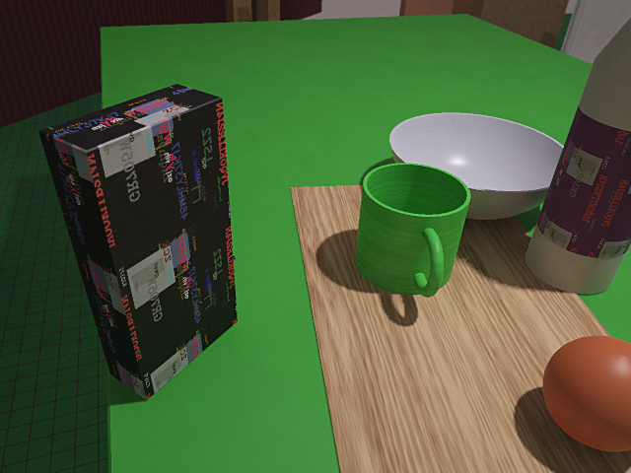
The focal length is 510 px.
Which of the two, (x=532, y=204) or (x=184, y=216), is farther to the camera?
(x=532, y=204)

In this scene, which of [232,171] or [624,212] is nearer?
[624,212]

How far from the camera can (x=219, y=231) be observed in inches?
13.32

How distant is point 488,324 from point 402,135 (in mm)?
258

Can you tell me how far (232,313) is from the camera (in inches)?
15.34

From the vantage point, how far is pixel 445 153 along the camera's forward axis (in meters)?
0.61

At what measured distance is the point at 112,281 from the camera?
0.921 ft

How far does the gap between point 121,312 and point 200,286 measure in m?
0.06

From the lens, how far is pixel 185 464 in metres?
0.30

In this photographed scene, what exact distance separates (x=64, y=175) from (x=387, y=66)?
81.6 centimetres

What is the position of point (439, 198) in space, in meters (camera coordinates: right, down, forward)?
(0.113, -0.035, 0.463)

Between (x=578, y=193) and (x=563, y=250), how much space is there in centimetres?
5.4

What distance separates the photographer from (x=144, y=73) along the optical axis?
0.88 m

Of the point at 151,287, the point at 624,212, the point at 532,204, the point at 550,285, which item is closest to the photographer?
the point at 151,287

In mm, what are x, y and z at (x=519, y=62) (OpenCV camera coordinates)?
(413, -353, 1026)

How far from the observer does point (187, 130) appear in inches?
11.06

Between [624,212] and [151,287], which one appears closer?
[151,287]

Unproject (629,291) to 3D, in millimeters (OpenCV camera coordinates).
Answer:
(280, 49, 452)

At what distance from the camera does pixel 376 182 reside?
0.45 meters

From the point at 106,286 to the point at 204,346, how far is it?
0.350ft

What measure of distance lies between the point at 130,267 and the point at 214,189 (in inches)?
2.81

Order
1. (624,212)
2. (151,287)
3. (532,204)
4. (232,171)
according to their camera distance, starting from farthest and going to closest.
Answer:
1. (232,171)
2. (532,204)
3. (624,212)
4. (151,287)

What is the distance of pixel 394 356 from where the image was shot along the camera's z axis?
0.38 metres
